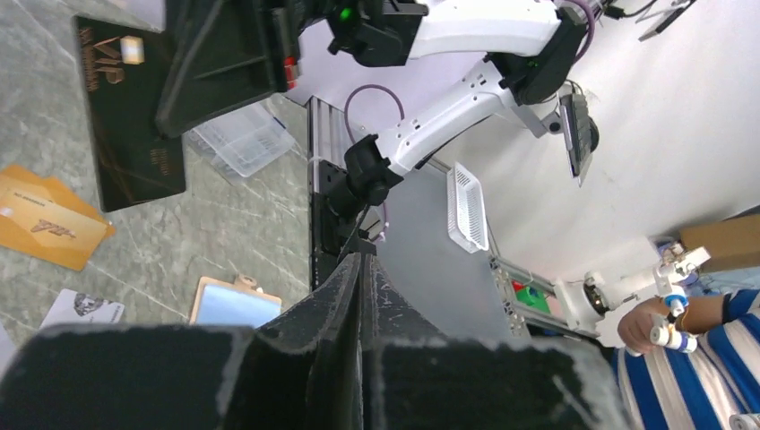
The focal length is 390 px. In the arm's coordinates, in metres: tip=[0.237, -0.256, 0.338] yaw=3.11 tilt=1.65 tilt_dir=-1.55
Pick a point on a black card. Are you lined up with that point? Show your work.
Black card: at (125, 53)
Where the gripper would land, going straight down: below the picture
Offset right in the picture ~ -0.117 m
Offset up in the picture ~ 0.082 m
Picture right, in the arm's axes = (cos(yaw), sin(yaw)) = (cos(3.11), sin(3.11)) = (-1.000, 0.032)
Picture up, in the arm's axes = (-sin(yaw), cos(yaw)) = (-0.032, -1.000)
Move = offset right * picture right + offset up * picture up = -0.117 * (-1.000, 0.032) + 0.082 * (-0.032, -1.000) = (0.114, -0.086) m
Goal = tip + move = (0.237, -0.256) + (0.114, -0.086) = (0.351, -0.342) m
Distance to move = sqrt(0.114**2 + (-0.086)**2) = 0.143 m
Lined up (within 0.02 m)? 0.143 >= 0.02, so no
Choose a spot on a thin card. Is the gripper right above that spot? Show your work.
Thin card: at (77, 308)
Where the gripper would land, going straight down: below the picture
Offset right in the picture ~ -0.102 m
Offset up in the picture ~ 0.094 m
Picture right, in the arm's axes = (cos(yaw), sin(yaw)) = (cos(3.11), sin(3.11)) = (-1.000, 0.032)
Picture up, in the arm's axes = (-sin(yaw), cos(yaw)) = (-0.032, -1.000)
Move = offset right * picture right + offset up * picture up = -0.102 * (-1.000, 0.032) + 0.094 * (-0.032, -1.000) = (0.099, -0.097) m
Goal = tip + move = (0.237, -0.256) + (0.099, -0.097) = (0.336, -0.353) m
Distance to move = sqrt(0.099**2 + (-0.097)**2) = 0.139 m
Lined up (within 0.02 m)? 0.139 >= 0.02, so no
